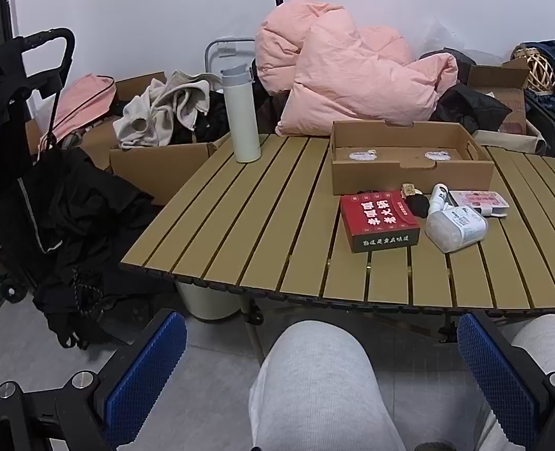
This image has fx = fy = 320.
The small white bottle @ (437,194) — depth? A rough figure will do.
50 centimeters or so.
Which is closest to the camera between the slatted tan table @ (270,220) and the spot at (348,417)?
It looks like the spot at (348,417) is nearer.
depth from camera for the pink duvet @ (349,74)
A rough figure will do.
The camera is 70 centimeters from the pink duvet @ (349,74).
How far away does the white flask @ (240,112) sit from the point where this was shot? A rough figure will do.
That's 67 centimeters.
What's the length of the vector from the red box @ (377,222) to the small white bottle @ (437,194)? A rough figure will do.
roughly 14 centimeters
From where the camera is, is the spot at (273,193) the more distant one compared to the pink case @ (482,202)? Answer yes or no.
yes
